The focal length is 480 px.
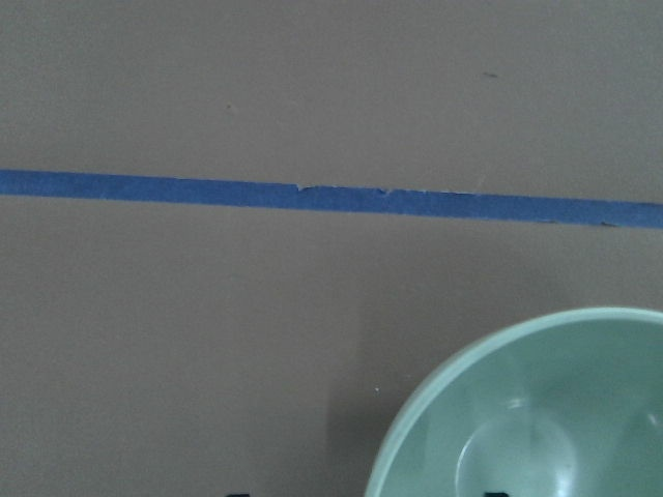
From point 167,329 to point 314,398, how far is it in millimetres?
60

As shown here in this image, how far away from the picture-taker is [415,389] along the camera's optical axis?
0.177 m

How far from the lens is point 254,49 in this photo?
0.610 ft

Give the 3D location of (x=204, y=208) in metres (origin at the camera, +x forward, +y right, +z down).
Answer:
(0.182, -0.048, -0.016)

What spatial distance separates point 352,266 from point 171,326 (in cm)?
7.1

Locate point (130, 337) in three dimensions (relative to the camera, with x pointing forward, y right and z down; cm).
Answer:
(18.0, -7.5, 3.2)

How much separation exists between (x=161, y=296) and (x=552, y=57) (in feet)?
0.578

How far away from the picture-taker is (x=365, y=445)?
17.8 centimetres

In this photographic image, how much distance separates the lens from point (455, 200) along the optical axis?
18.4 cm

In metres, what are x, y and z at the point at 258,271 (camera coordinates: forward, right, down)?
(0.181, -0.028, 0.008)

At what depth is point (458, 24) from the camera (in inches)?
7.38

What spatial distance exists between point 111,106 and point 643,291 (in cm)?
21.5

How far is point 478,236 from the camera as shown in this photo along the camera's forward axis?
0.600 feet

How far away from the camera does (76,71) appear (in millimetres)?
185

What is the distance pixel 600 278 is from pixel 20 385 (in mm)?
221

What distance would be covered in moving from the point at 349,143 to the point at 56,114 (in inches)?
4.43

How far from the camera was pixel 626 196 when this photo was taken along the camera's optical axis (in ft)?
0.605

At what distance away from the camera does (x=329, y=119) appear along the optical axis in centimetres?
18.5

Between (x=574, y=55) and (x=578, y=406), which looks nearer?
(x=578, y=406)
